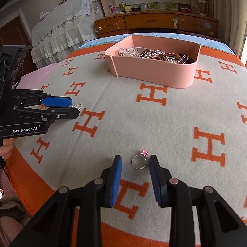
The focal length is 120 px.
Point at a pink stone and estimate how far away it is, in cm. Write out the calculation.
Pixel: (140, 160)
Opposite edges: (135, 169), (144, 150)
Size in the image = √((144 - 135)² + (169 - 150)²) = 21 px
Physical size ≈ 2.4 cm
Distance from the camera = focal length × physical size / size in the image = 120 × 2.4 / 21 = 13.7 cm
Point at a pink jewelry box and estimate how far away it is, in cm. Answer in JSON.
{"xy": [154, 70], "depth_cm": 17.2}
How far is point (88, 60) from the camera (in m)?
0.31
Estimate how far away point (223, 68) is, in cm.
20.0
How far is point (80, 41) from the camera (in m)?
0.98
